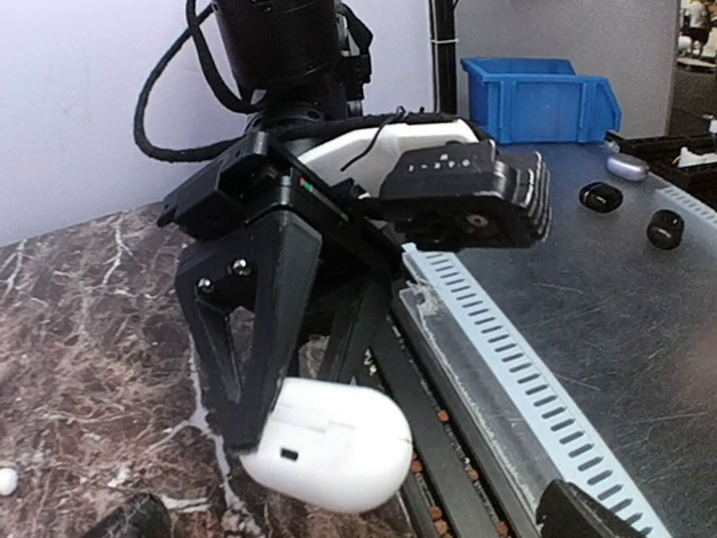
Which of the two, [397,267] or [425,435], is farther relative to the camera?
[425,435]

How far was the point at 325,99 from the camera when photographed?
0.726 ft

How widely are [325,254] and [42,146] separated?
652 mm

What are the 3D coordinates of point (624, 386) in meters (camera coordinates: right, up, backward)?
(0.184, -0.080, -0.273)

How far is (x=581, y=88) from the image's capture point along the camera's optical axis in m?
0.605

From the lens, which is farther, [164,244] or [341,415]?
[164,244]

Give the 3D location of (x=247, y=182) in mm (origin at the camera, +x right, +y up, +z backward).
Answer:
(-40, 32, -162)

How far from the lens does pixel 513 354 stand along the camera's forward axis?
0.312 meters

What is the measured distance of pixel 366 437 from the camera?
0.405 feet

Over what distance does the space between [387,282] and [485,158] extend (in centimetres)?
7.9

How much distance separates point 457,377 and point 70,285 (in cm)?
42.4

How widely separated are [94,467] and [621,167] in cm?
65.8

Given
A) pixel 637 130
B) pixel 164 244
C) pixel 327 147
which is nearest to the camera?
pixel 327 147

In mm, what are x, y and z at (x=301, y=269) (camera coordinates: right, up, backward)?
(-19, 0, -154)

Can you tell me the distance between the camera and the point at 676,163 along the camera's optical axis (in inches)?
23.76

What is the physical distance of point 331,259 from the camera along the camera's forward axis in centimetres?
18.1

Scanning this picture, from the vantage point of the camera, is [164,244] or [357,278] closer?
[357,278]

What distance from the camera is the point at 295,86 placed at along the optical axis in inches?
7.88

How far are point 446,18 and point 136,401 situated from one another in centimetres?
66.7

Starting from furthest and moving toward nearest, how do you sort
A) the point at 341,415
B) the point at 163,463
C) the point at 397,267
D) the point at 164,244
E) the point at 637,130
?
1. the point at 637,130
2. the point at 164,244
3. the point at 163,463
4. the point at 397,267
5. the point at 341,415

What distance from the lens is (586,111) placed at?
62.6 cm

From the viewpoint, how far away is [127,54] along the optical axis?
55.6cm

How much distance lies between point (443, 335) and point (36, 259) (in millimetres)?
528
